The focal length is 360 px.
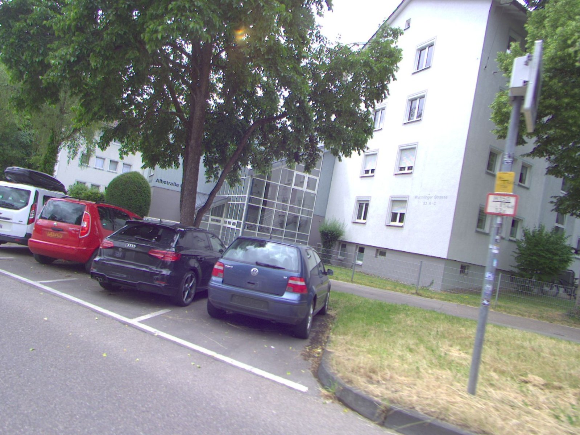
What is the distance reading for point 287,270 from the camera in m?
5.26

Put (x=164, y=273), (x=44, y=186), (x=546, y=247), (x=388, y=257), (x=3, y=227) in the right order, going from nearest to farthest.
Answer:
1. (x=164, y=273)
2. (x=3, y=227)
3. (x=44, y=186)
4. (x=546, y=247)
5. (x=388, y=257)

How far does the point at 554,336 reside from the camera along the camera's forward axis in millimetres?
8729

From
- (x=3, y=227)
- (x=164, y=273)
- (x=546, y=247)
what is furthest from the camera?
(x=546, y=247)

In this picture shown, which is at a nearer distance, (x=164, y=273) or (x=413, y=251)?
(x=164, y=273)

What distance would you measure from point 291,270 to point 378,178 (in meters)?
16.1

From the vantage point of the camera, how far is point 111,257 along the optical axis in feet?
19.6

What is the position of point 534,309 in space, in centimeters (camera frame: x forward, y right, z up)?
(1306, 857, -314)

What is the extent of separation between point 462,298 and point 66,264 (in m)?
13.5

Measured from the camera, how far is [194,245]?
6.64 m

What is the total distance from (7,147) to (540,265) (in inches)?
1855

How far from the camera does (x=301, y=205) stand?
76.1ft

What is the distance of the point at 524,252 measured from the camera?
16.5 meters

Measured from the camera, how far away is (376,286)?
570 inches

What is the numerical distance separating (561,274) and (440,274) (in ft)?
16.9

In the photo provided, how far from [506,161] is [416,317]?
5620 mm

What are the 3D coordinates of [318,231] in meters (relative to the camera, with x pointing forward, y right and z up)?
(23.93, 1.89, -0.88)

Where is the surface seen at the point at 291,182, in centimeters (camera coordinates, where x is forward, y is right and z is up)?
(2712, 8, 251)

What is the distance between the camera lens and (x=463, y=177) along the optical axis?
16.0 metres

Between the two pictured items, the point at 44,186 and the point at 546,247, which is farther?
the point at 546,247

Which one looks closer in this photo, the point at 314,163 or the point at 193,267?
the point at 193,267

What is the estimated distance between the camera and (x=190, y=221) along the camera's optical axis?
11793mm

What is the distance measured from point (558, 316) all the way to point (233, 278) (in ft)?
39.6
